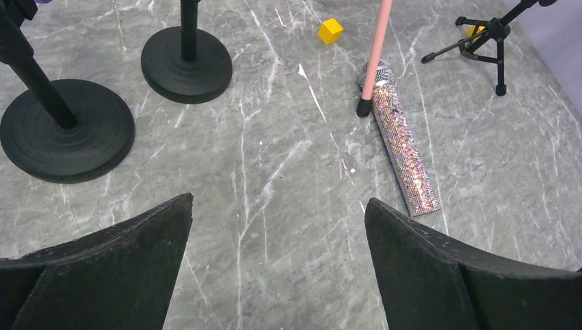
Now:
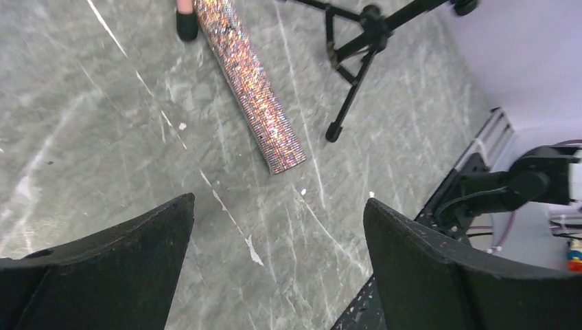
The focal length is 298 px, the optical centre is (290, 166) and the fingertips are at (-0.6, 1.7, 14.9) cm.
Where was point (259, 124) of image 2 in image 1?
[407, 177]
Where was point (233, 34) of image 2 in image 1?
[396, 115]
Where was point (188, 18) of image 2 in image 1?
[366, 102]
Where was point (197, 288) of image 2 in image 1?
[349, 284]
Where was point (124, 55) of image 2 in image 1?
[325, 121]
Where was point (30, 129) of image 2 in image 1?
[274, 157]
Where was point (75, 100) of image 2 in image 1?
[297, 144]
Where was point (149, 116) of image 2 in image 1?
[334, 160]
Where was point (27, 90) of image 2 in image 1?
[276, 135]
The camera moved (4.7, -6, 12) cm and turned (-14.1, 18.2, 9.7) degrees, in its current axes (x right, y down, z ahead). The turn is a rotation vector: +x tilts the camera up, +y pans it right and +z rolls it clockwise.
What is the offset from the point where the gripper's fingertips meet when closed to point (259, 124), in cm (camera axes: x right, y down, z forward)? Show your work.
Match in image 1: (407, 177)
Lens distortion: small
With the camera's turn undone = (407, 177) rotated by (14.1, -18.2, -9.7) degrees = (303, 93)
Shift in x = 303 - 259 = 44 px
Pixels from centre = 303 - 290 = 13 px
Depth = (focal length × move right - pixels from centre × move ahead) / shift = (298 × 4.7 - 13 × 12) / 44 = (1400.6 - 156) / 44 = 1244.6 / 44 = 28.3 cm
Right of the camera = (x - centre x) × depth / focal length = (259 - 290) × 28.3 / 298 = -2.9 cm
Down from the camera = (y - centre y) × depth / focal length = (124 - 166) × 28.3 / 298 = -4.0 cm
From the fingertips = (right, down, depth) - fingertips = (-2.9, -4.0, 28.3) - (-0.6, 1.7, 14.9) = (-2.3, -5.7, 13.4) cm
If I closed now, would that point be between the fingertips? no
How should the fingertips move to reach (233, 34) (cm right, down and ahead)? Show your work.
Match in image 1: (396, 115)
Lens distortion: small
With the camera's turn undone = (396, 115) rotated by (14.1, -18.2, -9.7) degrees = (285, 30)
Shift in x = 285 - 233 = 52 px
Pixels from centre = 285 - 290 = -5 px
Depth = (focal length × move right - pixels from centre × move ahead) / shift = (298 × 4.7 - (-5) × 12) / 52 = (1400.6 - (-60)) / 52 = 1460.6 / 52 = 28.1 cm
Right of the camera ≈ -5.5 cm
Down from the camera ≈ -12.6 cm
From the fingertips = (right, down, depth) - fingertips = (-5.5, -12.6, 28.1) - (-0.6, 1.7, 14.9) = (-4.9, -14.3, 13.2) cm
If I closed now, would that point be between the fingertips? no
